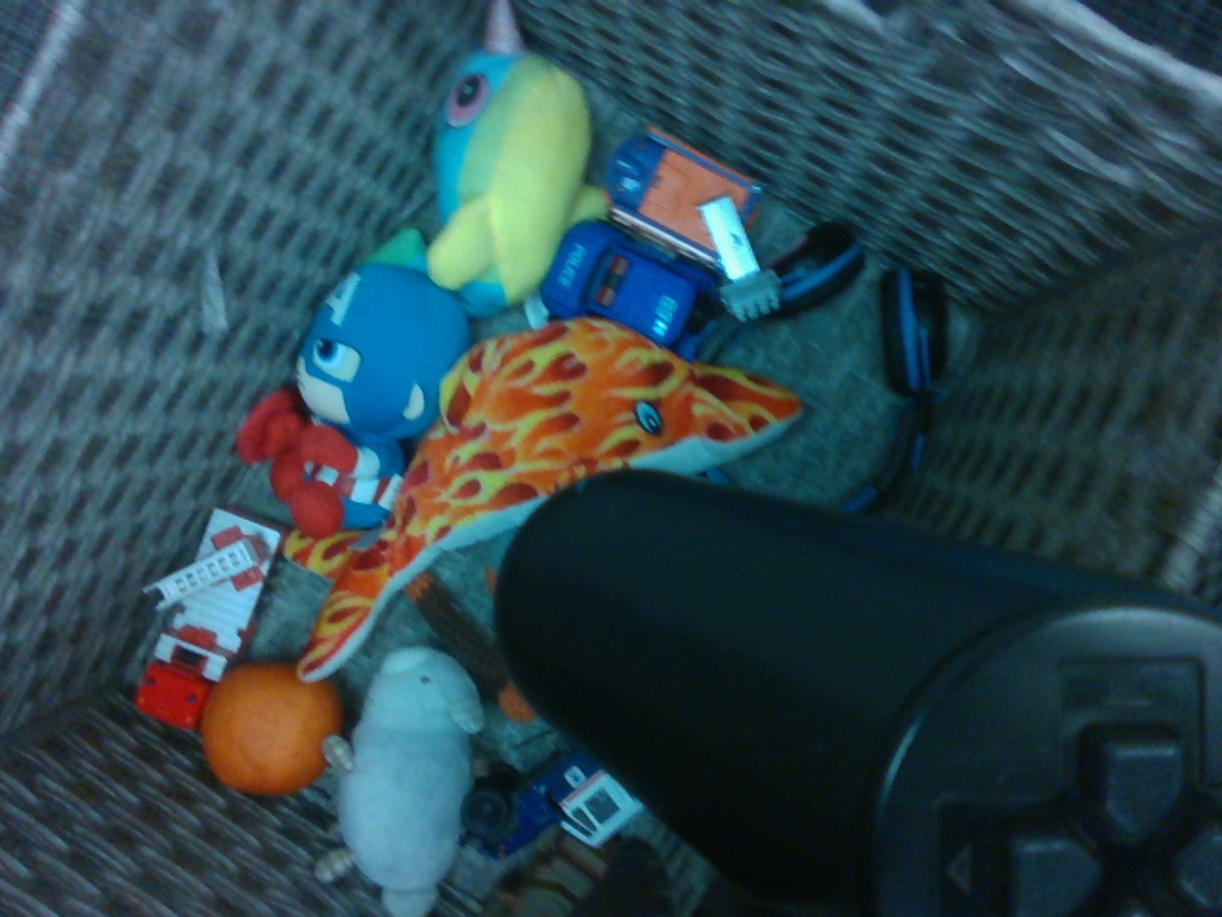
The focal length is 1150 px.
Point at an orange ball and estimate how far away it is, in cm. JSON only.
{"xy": [270, 726], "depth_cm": 64.1}
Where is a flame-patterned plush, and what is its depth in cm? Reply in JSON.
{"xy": [556, 430], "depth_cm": 60.4}
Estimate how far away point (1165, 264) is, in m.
0.446
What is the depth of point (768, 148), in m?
0.581
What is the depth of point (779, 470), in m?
0.680
